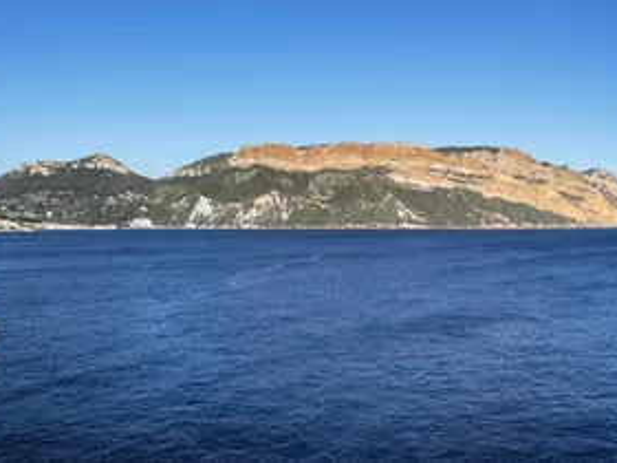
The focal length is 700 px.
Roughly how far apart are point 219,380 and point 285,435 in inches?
491

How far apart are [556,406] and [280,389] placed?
16383 mm

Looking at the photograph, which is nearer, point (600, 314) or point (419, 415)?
point (419, 415)

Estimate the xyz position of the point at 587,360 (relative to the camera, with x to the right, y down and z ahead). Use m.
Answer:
(20.61, 9.70, 56.26)

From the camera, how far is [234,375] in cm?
4968

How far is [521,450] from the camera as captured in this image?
117ft

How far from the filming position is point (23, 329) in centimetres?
6566

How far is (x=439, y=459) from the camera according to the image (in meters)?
34.0

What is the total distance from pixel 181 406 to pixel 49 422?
25.8 feet

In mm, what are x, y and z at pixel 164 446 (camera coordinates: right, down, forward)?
(-7326, 10844, 34653)

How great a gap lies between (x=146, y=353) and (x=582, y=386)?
3187 centimetres

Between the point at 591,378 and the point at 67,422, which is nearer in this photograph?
the point at 67,422

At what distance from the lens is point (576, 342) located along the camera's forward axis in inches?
2489

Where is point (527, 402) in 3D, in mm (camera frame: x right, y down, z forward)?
(12879, 10233, 44275)

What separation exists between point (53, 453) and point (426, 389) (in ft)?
78.9

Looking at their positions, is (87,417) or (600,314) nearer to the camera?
(87,417)

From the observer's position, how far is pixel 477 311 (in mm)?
80952

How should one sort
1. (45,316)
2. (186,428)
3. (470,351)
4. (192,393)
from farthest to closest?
(45,316)
(470,351)
(192,393)
(186,428)

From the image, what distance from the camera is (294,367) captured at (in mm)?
52809

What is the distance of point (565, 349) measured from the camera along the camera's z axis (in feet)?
198

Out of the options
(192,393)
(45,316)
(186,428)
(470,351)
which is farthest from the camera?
(45,316)

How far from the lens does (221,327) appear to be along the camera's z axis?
69886 mm

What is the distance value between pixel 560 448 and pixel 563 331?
34178 mm
